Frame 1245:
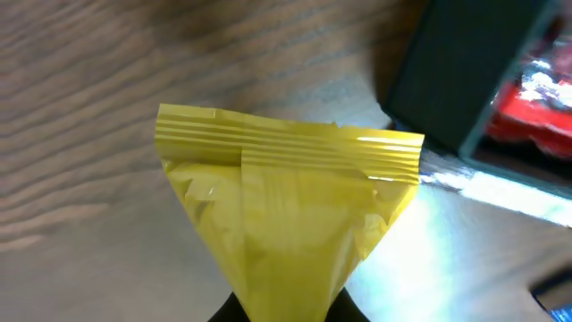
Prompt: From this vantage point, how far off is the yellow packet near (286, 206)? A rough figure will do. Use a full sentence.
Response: The camera depth at the yellow packet near (286, 206) is 6 cm.

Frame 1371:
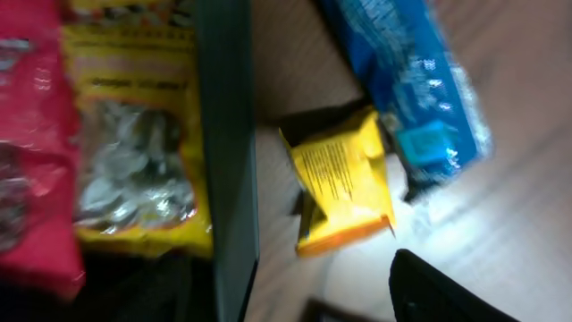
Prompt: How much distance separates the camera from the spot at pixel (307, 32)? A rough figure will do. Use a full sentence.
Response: The spot at pixel (307, 32) is at a depth of 16 cm.

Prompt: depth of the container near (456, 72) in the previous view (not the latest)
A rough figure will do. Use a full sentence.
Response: The distance between the camera and the container near (456, 72) in the previous view (not the latest) comes out to 11 cm.

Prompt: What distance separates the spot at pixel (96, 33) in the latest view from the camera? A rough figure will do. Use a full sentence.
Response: As far as I can tell, the spot at pixel (96, 33) in the latest view is 12 cm from the camera.

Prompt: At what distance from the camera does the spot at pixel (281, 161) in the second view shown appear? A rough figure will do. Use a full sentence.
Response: The distance between the lens and the spot at pixel (281, 161) in the second view shown is 17 cm.

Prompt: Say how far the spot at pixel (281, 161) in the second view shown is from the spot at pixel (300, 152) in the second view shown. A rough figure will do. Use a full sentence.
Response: As the crow flies, the spot at pixel (281, 161) in the second view shown to the spot at pixel (300, 152) in the second view shown is 4 cm.

